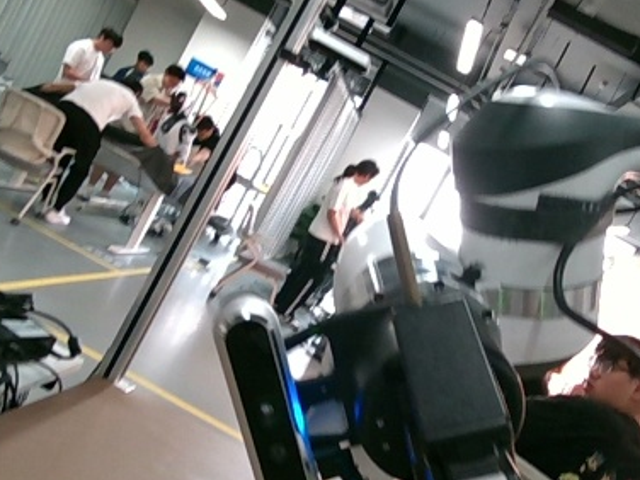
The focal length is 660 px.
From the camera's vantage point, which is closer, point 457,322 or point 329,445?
point 457,322

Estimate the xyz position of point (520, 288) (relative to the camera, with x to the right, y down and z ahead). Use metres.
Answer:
(0.119, 0.029, 0.384)

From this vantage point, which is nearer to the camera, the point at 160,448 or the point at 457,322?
the point at 457,322

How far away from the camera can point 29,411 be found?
3.416ft

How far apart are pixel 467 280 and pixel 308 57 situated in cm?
91.1

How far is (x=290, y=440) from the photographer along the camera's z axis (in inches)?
11.34

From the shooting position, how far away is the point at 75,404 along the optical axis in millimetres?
1134

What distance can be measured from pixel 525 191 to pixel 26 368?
98.2 centimetres

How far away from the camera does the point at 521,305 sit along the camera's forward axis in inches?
15.15

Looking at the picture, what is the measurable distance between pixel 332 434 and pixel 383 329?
5.6cm

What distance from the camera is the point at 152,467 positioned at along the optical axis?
1055 millimetres

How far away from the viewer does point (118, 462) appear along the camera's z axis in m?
1.018

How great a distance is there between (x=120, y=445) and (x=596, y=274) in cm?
89.1

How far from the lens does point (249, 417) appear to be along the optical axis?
291mm

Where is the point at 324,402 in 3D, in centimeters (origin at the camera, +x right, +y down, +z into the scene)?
(0.2, 7.4, 29.9)

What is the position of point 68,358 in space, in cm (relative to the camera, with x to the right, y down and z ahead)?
(-44.1, 21.1, 120.9)

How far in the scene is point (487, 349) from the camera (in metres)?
0.250

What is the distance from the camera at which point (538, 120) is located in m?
0.375

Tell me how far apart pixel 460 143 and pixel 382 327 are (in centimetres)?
16.3

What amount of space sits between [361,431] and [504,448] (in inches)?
3.42

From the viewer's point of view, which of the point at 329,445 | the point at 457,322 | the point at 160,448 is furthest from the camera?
the point at 160,448

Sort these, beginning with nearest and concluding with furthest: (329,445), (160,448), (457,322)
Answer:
(457,322), (329,445), (160,448)
